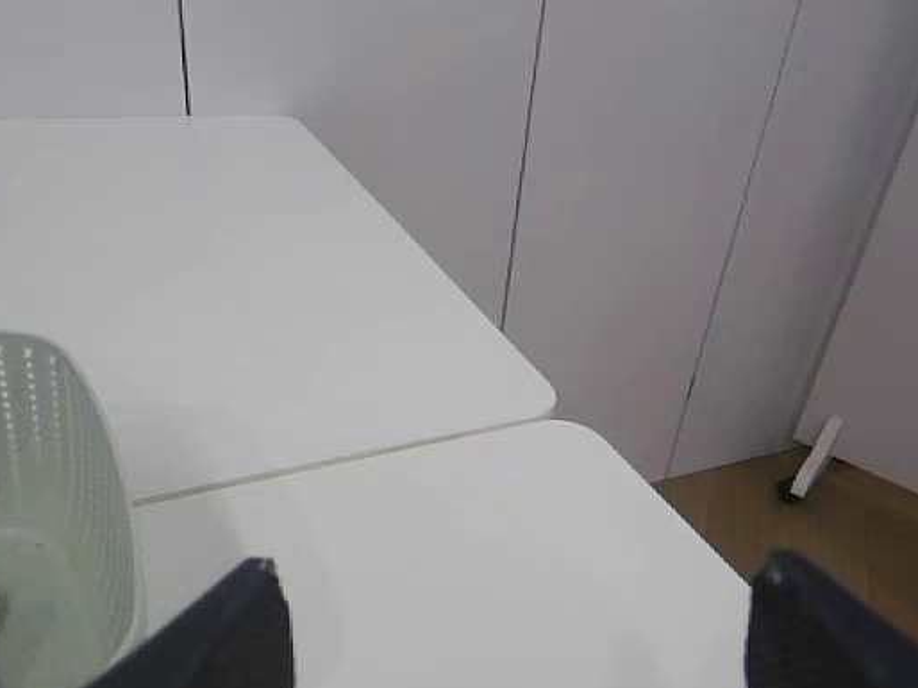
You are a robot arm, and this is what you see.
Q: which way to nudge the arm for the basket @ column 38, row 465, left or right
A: left
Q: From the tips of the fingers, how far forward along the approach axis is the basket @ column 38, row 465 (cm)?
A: 24.5 cm
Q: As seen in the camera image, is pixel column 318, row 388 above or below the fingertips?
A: above
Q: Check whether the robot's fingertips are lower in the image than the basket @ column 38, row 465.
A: yes
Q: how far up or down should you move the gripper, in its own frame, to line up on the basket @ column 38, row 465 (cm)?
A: 11.5 cm down
